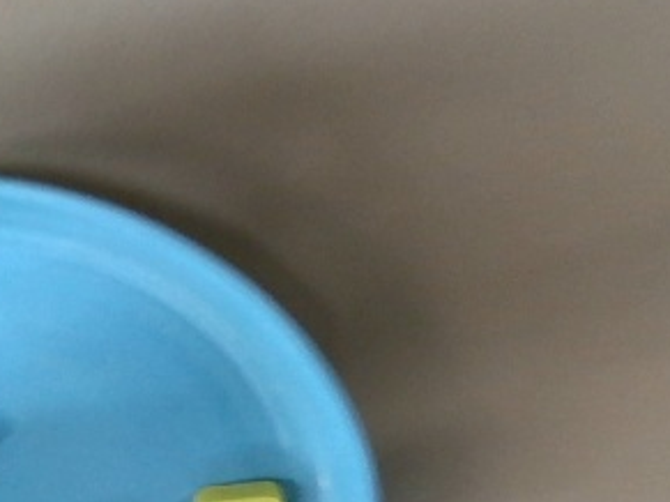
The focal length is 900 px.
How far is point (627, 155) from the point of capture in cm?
23.0

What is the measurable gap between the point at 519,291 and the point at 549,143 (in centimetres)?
3.9

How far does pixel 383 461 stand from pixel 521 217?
0.253 feet

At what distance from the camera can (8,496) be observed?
0.228m

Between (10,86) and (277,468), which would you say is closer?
(10,86)

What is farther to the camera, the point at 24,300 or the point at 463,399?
the point at 463,399

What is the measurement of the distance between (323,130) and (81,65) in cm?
5.7

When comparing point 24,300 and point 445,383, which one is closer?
point 24,300

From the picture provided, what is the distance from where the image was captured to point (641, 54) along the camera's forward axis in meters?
0.223

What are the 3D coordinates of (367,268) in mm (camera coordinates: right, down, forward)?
(8, 5, 229)

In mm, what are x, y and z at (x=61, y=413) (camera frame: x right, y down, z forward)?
(-70, 42, 223)

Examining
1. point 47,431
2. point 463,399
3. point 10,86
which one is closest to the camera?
point 10,86

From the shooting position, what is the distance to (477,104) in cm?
22.1

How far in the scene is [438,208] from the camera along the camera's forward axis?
227mm

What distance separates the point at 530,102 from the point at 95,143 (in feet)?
0.343

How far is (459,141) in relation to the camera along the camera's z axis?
223mm

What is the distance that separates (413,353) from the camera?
9.37 inches

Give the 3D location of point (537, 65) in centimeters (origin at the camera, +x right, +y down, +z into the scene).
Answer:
(4.8, -4.4, 22.0)

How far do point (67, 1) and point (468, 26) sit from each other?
3.58 inches

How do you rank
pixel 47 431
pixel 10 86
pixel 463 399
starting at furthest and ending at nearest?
pixel 463 399, pixel 47 431, pixel 10 86

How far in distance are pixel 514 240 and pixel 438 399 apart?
0.048 m

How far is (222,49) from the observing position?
20.9 cm

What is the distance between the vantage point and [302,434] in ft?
0.733
